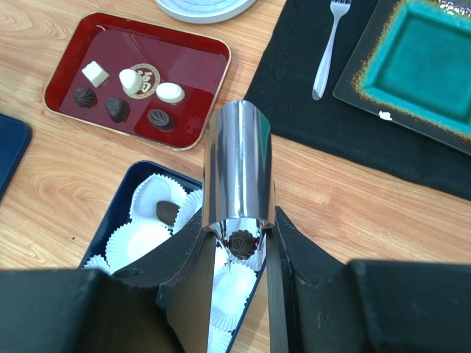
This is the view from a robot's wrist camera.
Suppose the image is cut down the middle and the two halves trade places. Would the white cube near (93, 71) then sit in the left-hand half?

no

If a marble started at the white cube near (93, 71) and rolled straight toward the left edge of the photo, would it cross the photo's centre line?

no

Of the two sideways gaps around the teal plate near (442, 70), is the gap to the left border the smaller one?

no

